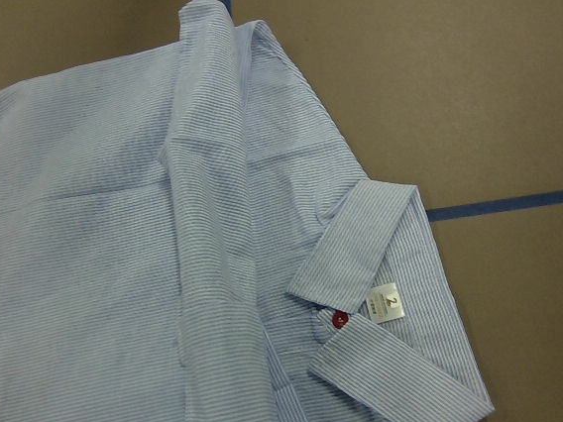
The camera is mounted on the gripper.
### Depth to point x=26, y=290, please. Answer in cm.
36cm.

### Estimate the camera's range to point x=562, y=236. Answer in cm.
33cm.

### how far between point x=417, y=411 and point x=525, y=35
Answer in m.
0.32m.

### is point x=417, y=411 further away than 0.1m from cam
Yes.

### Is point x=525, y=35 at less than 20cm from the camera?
No.

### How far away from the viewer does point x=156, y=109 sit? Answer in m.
0.42m.

